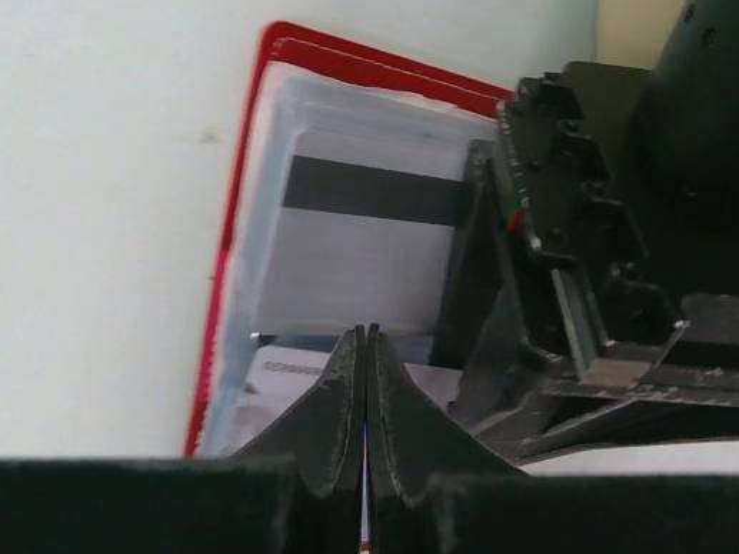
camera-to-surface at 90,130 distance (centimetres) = 14
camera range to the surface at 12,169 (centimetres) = 13
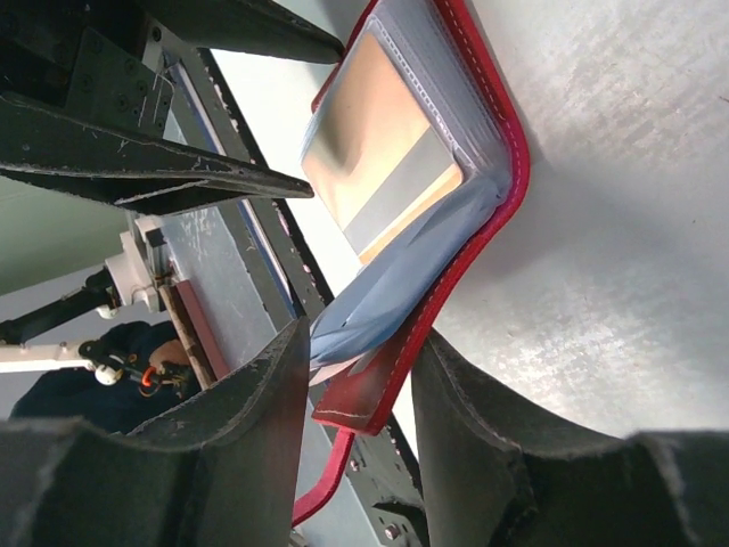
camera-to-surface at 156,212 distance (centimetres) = 21
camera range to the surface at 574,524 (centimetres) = 4
